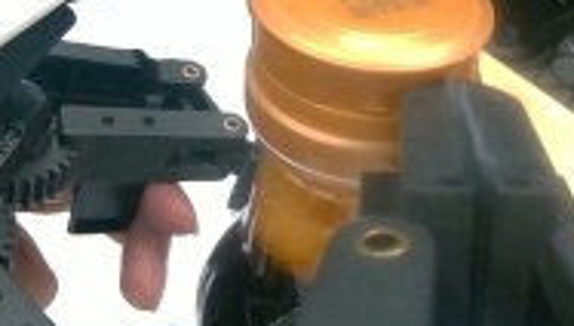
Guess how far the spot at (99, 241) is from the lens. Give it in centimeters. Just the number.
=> 36.9
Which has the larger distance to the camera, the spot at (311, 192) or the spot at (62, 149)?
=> spot at (62, 149)
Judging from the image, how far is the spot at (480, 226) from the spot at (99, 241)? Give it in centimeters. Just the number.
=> 31.3
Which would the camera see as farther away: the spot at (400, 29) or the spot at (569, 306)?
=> spot at (400, 29)
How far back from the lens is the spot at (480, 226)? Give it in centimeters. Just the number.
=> 8.1
